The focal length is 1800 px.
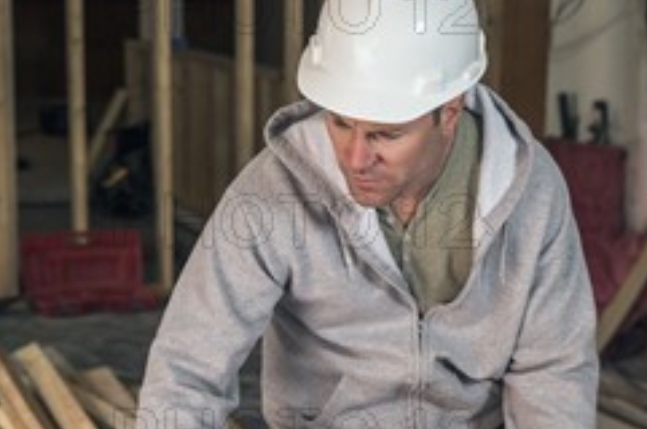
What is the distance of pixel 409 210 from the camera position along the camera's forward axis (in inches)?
98.1

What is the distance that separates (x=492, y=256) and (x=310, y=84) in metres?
0.38

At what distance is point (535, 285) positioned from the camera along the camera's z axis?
253cm

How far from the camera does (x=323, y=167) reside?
2446 mm

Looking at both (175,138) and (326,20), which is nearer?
(326,20)

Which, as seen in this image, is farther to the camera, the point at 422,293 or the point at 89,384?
the point at 89,384

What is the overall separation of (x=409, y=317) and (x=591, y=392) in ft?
0.96

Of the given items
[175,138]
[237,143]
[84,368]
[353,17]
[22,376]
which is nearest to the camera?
[353,17]

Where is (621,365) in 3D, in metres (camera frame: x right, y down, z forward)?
(1.19, 0.61, 7.17)

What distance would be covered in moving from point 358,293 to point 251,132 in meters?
5.84

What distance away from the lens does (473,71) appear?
2387 millimetres

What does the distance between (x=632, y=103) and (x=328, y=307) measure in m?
5.05

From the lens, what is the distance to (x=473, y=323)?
2.52m

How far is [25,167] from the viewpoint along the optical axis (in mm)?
12033

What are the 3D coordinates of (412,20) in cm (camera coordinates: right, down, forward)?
(11, -25, 230)

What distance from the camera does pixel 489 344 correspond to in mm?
2534

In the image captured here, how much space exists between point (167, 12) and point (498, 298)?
5544mm

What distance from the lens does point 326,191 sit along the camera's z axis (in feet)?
8.01

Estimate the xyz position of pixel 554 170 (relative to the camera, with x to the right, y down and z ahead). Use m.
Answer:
(0.33, -0.06, 2.55)

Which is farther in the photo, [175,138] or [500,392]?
[175,138]

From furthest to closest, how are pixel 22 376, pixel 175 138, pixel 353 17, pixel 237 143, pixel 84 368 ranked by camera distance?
pixel 175 138 > pixel 237 143 > pixel 84 368 > pixel 22 376 > pixel 353 17

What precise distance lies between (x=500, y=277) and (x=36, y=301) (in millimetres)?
5690

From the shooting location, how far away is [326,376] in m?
2.59
